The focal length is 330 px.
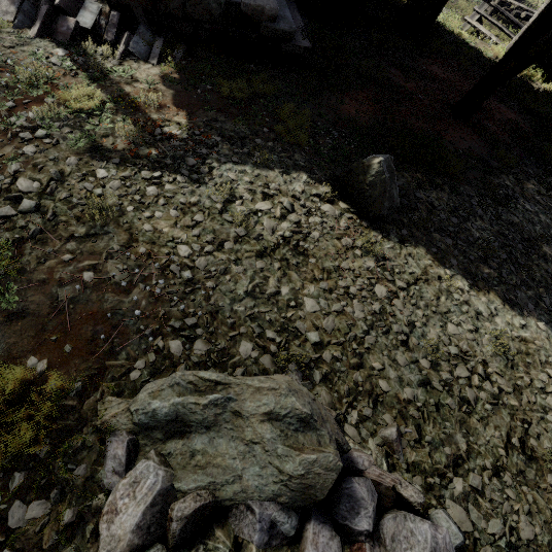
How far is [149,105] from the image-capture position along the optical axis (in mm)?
5736

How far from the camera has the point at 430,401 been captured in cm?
429

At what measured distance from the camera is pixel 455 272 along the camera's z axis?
584cm

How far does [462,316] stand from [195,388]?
434 cm

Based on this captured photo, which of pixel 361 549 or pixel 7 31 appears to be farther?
pixel 7 31

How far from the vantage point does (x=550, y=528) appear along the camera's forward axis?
3.95 metres

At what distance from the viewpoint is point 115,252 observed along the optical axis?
13.2 feet

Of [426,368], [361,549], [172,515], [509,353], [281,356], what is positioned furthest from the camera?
[509,353]

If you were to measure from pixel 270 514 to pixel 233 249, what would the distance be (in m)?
3.05

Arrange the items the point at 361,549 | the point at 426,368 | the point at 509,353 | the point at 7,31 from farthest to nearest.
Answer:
the point at 7,31, the point at 509,353, the point at 426,368, the point at 361,549

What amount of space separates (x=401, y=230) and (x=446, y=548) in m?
4.46

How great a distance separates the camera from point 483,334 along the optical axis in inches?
207

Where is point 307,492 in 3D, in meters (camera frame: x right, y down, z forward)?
(0.24, 1.74, 2.66)

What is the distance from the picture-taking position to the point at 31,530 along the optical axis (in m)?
2.49

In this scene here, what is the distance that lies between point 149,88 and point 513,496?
8.05 meters

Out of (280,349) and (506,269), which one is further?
(506,269)

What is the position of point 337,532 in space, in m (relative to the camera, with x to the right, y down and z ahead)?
(0.50, 2.17, 2.81)

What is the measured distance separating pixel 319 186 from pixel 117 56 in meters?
4.67

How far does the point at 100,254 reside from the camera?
3.94 m

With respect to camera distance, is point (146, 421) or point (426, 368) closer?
point (146, 421)

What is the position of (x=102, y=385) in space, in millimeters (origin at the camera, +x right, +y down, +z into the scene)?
(-1746, 1098, 3186)

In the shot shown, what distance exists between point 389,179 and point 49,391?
5579 mm

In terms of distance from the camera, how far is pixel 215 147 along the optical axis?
5.59 m
